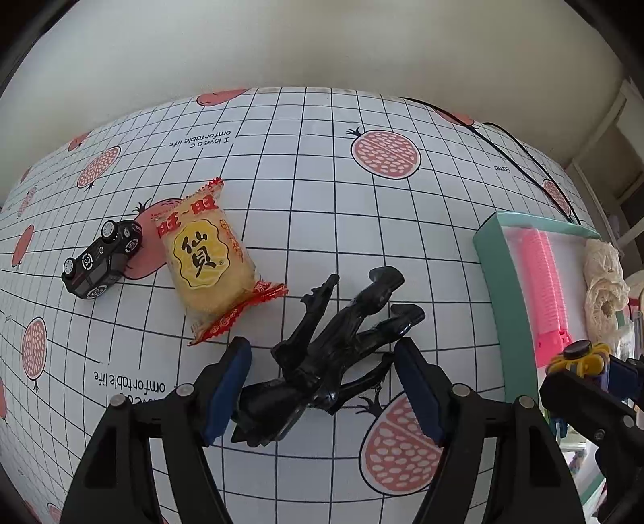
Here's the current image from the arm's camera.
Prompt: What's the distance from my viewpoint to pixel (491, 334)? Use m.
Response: 0.134 m

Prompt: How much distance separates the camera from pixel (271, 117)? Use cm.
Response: 20.5 cm

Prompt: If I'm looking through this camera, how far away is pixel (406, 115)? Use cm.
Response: 22.1 cm

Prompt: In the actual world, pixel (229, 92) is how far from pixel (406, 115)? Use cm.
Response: 21.3 cm

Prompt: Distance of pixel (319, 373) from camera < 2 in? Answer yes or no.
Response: no

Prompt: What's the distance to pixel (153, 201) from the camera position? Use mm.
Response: 160 mm

